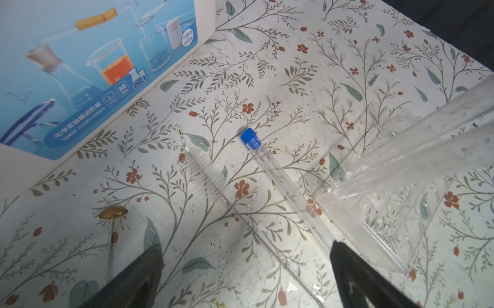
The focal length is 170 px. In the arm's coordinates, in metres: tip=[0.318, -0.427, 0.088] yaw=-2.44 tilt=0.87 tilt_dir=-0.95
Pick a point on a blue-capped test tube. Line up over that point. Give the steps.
Blue-capped test tube: at (278, 181)
Spot straight below the gripper: (238, 245)
Gap right in the picture: about 0.040 m
Gap up in the picture: about 0.055 m
Picture right, in the arm's axes = (cos(yaw), sin(yaw)) = (cos(-2.44), sin(-2.44)) = (-0.764, -0.645)
Picture up, in the arm's axes = (-sin(yaw), cos(yaw)) = (0.645, -0.764)
Move = gap right * picture right + gap up * picture up = 0.040 * (-0.764, -0.645) + 0.055 * (0.645, -0.764) = (0.005, -0.068) m
New position = tip + move = (0.318, -0.427) + (0.005, -0.068) = (0.323, -0.495) m
Length of the move = sqrt(0.005^2 + (-0.068)^2) = 0.068 m
Lined up before moving (within 0.02 m)? 0.068 >= 0.02, so no
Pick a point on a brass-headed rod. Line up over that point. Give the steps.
Brass-headed rod: at (112, 213)
Spot straight below the gripper: (238, 245)
Gap right in the picture: about -0.109 m
Gap up in the picture: about 0.025 m
Picture right, in the arm's axes = (cos(yaw), sin(yaw)) = (cos(-2.44), sin(-2.44)) = (-0.764, -0.645)
Picture up, in the arm's axes = (-sin(yaw), cos(yaw)) = (0.645, -0.764)
Move = gap right * picture right + gap up * picture up = -0.109 * (-0.764, -0.645) + 0.025 * (0.645, -0.764) = (0.099, 0.051) m
New position = tip + move = (0.318, -0.427) + (0.099, 0.051) = (0.417, -0.376) m
Length of the move = sqrt(0.099^2 + 0.051^2) = 0.111 m
Lined up before moving (within 0.02 m)? 0.111 >= 0.02, so no
